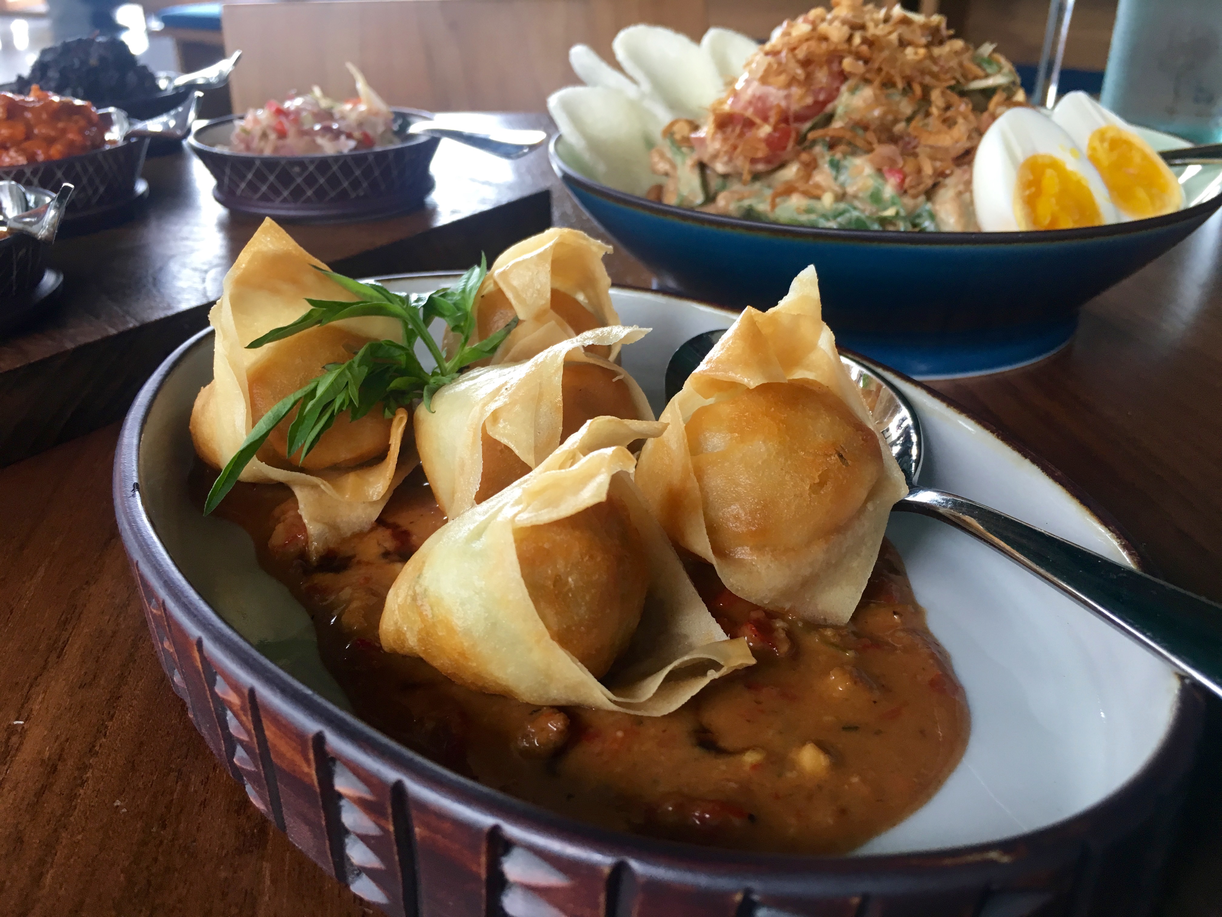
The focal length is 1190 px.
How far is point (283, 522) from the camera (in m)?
0.24
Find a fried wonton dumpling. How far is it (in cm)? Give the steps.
Pixel: (563, 589)
Edges: (398, 575), (743, 641)
Apparent size = √((743 − 398)² + (641 − 575)²) = 351 px
Real size ≈ 6.1 cm
Depth = focal length × real size / apparent size = 1190 × 6.1 / 351 = 20.7 cm
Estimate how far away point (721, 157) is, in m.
0.39
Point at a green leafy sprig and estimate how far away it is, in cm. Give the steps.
Pixel: (368, 366)
Edges: (204, 503), (485, 273)
Apparent size = √((485 − 204)² + (503 − 273)²) = 363 px
Real size ≈ 7.7 cm
Depth = focal length × real size / apparent size = 1190 × 7.7 / 363 = 25.2 cm
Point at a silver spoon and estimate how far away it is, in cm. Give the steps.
Pixel: (484, 138)
Edges: (407, 129), (545, 142)
Apparent size = √((545 − 407)² + (142 − 129)²) = 139 px
Real size ≈ 5.7 cm
Depth = focal length × real size / apparent size = 1190 × 5.7 / 139 = 48.8 cm
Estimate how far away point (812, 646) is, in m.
0.22
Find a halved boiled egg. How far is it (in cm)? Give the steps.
Pixel: (1035, 177)
Edges: (976, 148), (1116, 220)
Apparent size = √((1116 − 976)² + (220 − 148)²) = 157 px
Real size ≈ 4.7 cm
Depth = focal length × real size / apparent size = 1190 × 4.7 / 157 = 35.6 cm
